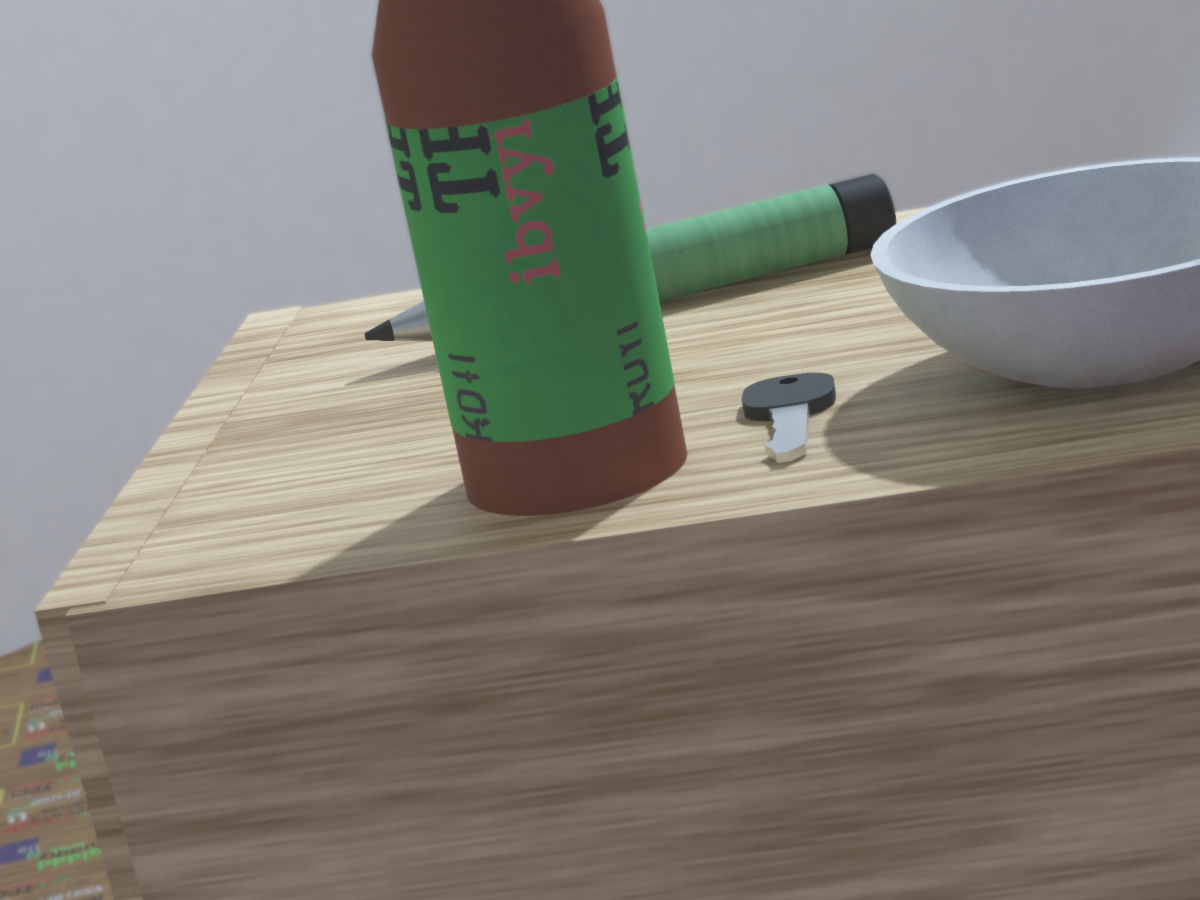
Input: Say whether the key at (788, 409) is located less than 900 millimetres from the camera that shot this.
Output: yes
Input: Measure how much further back the spot at pixel (866, 119) is relative to the spot at pixel (287, 161). In mm, please.
Output: 693
Input: Estimate the distance that separates the key at (788, 409) and the bowl at (1058, 248). In mm, please.
Output: 74
